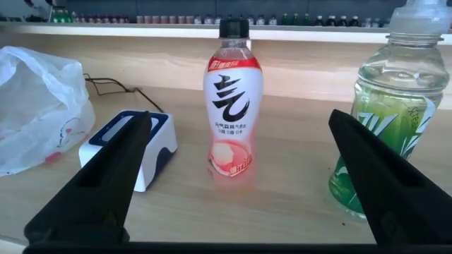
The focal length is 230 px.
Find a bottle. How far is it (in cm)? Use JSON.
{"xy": [233, 77], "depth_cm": 21.8}
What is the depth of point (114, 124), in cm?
34.3
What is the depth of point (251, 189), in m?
0.31
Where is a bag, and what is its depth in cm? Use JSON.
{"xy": [47, 118], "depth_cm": 37.6}
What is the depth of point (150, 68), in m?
0.66
